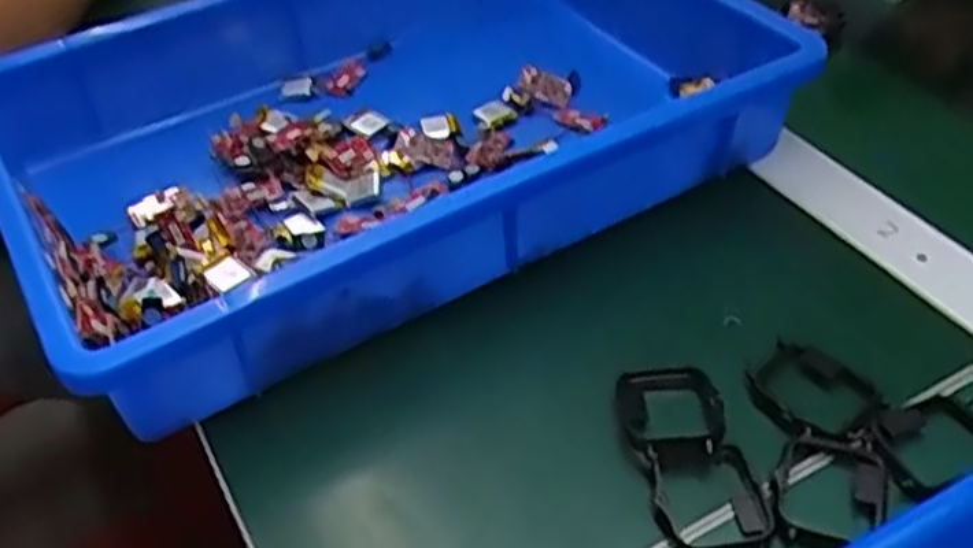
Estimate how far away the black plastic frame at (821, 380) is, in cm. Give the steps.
Opposite edges: (777, 339), (869, 421)
Actual span ≈ 4.8 cm
Span in pixels = sqrt((869 - 777)^2 + (421 - 339)^2) = 123 px
Focal length ≈ 960 px
Depth = focal length * actual span / span in pixels = 960 * 4.8 / 123 = 37.5 cm
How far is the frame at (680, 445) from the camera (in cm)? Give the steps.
Opposite edges: (616, 419), (725, 419)
Actual span ≈ 4.2 cm
Span in pixels = 725 - 616 = 109 px
Depth = focal length * actual span / span in pixels = 960 * 4.2 / 109 = 37.0 cm
